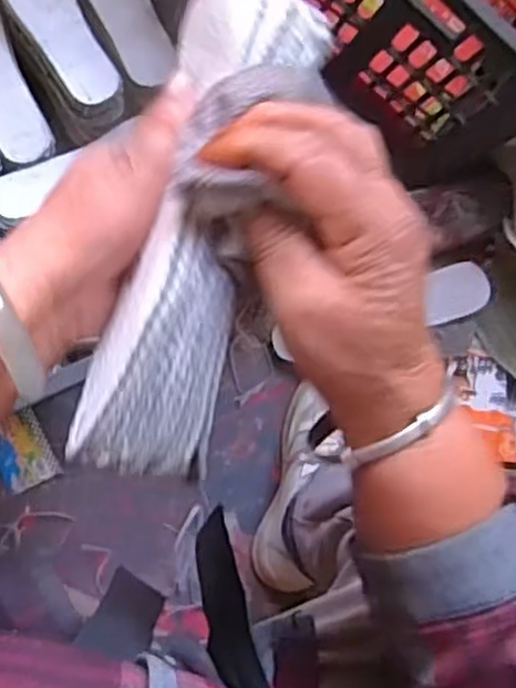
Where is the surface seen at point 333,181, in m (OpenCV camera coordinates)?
(0.025, -0.057, 0.265)

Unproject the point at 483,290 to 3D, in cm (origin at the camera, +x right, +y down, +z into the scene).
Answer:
(21.8, -5.4, 78.2)

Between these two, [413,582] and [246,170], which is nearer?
[246,170]

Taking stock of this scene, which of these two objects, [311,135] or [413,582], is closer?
[311,135]

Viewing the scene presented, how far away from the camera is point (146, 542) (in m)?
0.794

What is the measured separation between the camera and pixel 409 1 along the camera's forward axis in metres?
0.698

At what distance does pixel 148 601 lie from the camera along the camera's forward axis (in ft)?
1.258

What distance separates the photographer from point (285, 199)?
276 millimetres

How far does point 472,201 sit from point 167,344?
2.060 ft

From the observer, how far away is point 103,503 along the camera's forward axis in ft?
2.577

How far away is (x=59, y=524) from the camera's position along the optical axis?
759 mm

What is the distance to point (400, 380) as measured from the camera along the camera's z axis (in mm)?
281

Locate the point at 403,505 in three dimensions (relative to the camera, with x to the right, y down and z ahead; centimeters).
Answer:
(5.3, 6.1, 29.4)

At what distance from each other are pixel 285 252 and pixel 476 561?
0.137m

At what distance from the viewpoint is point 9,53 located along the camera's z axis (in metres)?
0.735

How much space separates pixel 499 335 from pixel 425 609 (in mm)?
537

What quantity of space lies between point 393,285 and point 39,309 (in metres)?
0.141

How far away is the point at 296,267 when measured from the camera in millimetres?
275

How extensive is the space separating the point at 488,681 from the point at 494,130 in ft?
1.971

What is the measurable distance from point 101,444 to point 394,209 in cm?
13.7
